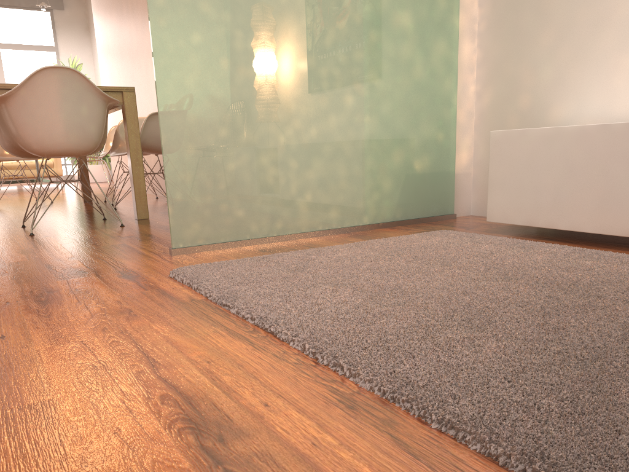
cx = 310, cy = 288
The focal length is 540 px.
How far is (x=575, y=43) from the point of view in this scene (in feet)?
7.94

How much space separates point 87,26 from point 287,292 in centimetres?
1113

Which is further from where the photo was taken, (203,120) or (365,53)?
(365,53)

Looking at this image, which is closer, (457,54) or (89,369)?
(89,369)

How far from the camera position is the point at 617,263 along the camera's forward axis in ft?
5.38

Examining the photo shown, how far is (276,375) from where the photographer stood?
0.96 meters

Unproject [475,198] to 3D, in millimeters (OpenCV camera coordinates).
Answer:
(928, -504, 3043)

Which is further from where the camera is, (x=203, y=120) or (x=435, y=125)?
(x=435, y=125)

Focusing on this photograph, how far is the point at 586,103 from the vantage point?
2.42m

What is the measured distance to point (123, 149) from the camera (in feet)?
13.7

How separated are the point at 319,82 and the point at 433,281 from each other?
1274 mm

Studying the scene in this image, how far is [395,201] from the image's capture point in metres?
2.73

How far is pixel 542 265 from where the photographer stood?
1652 millimetres

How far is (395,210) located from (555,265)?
1.17 m

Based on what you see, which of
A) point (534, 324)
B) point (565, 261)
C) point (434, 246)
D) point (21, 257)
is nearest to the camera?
point (534, 324)

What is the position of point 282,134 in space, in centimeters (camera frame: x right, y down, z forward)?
(-12, -66, 233)

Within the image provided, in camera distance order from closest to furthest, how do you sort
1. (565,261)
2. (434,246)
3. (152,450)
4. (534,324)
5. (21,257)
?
(152,450)
(534,324)
(565,261)
(434,246)
(21,257)

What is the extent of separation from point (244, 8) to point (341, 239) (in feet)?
3.32

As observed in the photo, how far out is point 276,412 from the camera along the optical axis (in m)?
0.83

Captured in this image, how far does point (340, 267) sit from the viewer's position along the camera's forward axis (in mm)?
1720

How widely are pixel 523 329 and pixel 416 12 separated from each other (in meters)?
2.04

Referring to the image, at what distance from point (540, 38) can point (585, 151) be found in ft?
2.91

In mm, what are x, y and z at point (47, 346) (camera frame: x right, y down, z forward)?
(-563, 125, 1160)
